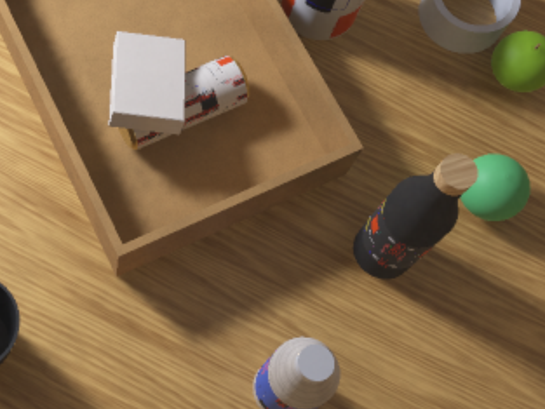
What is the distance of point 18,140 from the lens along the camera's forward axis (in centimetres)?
105.6

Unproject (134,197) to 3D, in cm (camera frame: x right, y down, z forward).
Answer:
(-13.8, -0.7, 105.4)

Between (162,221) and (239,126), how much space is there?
133mm

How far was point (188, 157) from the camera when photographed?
1078 millimetres

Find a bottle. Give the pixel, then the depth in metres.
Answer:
(296, 380), 0.897 metres

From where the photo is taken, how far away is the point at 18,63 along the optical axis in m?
1.054

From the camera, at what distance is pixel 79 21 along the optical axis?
43.56 inches

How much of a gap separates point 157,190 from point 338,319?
219mm

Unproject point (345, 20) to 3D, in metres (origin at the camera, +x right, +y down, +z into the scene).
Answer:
(0.075, -0.192, 1.109)

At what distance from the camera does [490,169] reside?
3.476ft

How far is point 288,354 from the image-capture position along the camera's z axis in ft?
2.985

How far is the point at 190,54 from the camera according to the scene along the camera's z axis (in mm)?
1115

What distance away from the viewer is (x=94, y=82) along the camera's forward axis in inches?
42.80
